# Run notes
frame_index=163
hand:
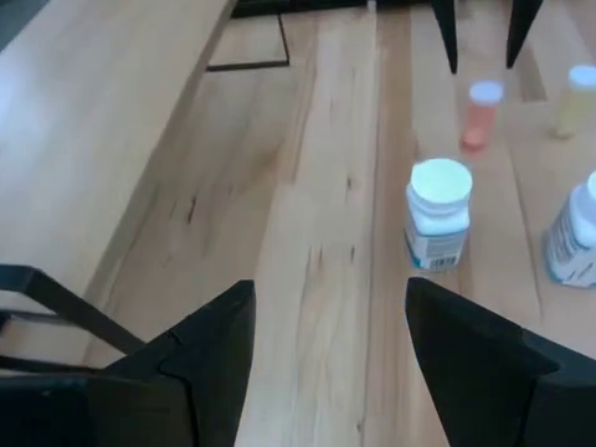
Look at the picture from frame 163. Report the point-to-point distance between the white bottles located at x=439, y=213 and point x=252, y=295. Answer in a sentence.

I'd say 7.7 inches.

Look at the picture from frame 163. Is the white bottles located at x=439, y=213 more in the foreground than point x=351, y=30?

Yep.

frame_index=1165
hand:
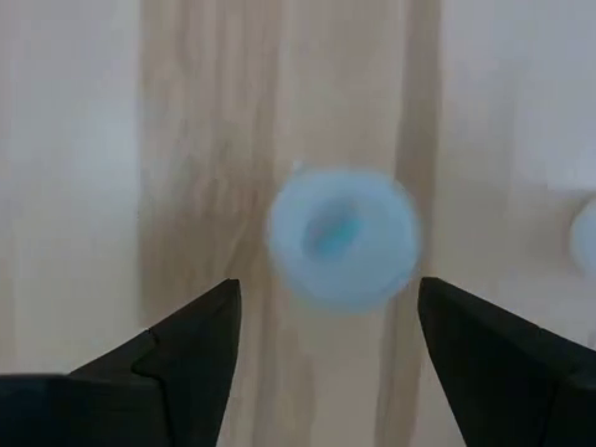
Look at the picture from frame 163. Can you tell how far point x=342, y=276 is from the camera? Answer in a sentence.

It's roughly 12.9 inches from the lens.

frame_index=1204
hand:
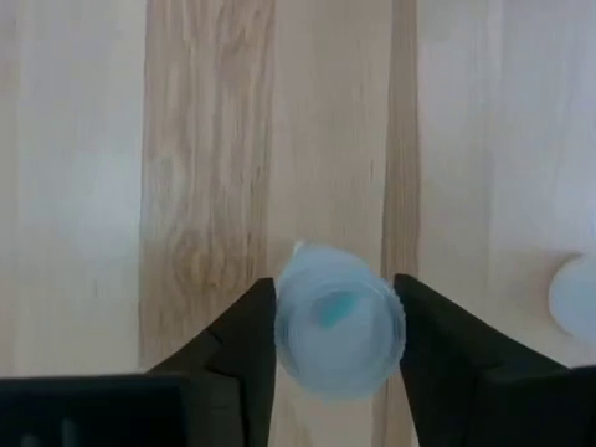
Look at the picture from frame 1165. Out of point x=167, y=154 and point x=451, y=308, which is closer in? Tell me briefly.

Point x=451, y=308.

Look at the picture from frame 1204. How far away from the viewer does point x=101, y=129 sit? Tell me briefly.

5.7 inches from the camera.

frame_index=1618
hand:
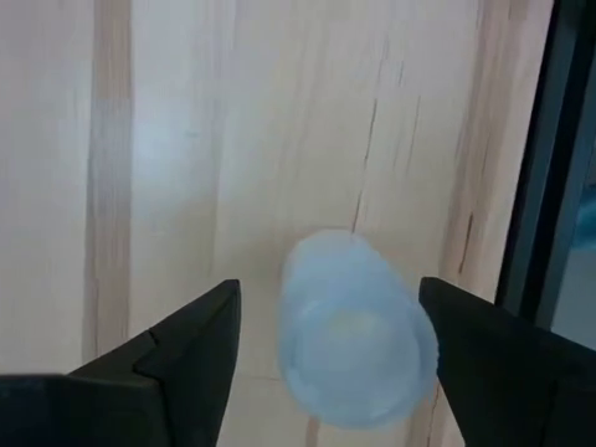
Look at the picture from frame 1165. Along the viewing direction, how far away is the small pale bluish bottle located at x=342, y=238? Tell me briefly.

5.8 inches.

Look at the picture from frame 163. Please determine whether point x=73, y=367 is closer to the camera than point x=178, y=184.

Yep.

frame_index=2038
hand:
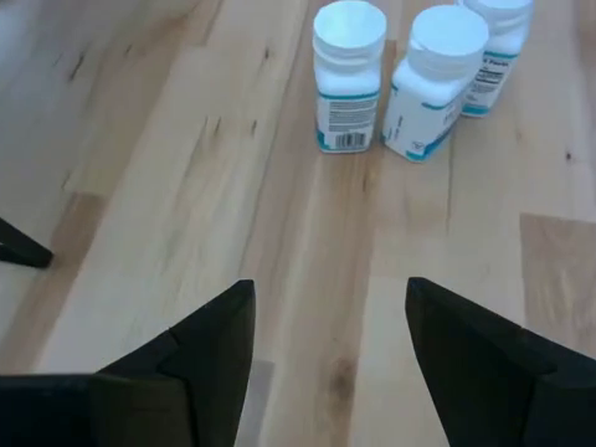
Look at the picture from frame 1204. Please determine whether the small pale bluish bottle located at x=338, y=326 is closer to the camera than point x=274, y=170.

Yep.

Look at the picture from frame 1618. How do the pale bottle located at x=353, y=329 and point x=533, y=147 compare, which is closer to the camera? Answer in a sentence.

The pale bottle located at x=353, y=329 is closest.

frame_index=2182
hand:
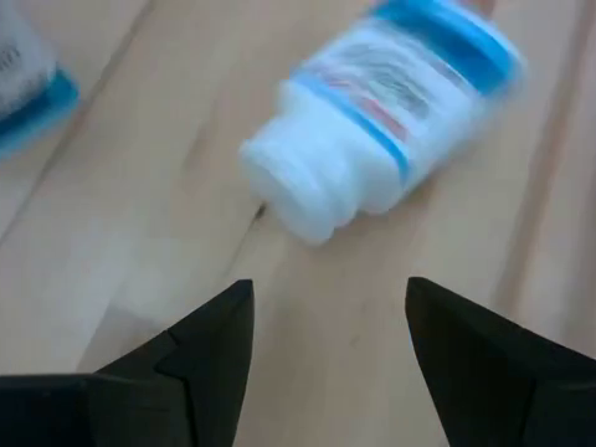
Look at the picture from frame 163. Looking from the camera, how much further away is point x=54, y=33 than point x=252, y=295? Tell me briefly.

Around 9.6 inches, I think.

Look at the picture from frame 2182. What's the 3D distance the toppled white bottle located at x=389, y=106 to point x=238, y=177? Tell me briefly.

approx 2.4 inches

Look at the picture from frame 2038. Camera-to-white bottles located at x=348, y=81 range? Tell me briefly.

Roughly 8.8 inches from the viewpoint.

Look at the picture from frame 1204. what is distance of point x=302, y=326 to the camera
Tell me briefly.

Depth: 3.6 inches.

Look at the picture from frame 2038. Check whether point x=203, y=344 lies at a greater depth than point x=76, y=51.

Nope.

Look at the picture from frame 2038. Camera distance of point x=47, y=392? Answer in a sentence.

It's roughly 1.4 inches from the lens.

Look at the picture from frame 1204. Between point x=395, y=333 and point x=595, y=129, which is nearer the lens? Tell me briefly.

Should be point x=395, y=333.

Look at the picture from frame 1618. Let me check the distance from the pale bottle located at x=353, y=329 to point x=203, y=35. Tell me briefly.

roughly 4.0 inches

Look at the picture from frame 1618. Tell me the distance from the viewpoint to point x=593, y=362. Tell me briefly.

2.4 inches or so.

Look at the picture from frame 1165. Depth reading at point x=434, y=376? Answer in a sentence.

I'd estimate 6.2 inches.

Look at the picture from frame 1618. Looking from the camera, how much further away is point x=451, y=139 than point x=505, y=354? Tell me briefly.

Approximately 2.5 inches.

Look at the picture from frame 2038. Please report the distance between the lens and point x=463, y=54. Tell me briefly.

About 7.9 inches from the camera.

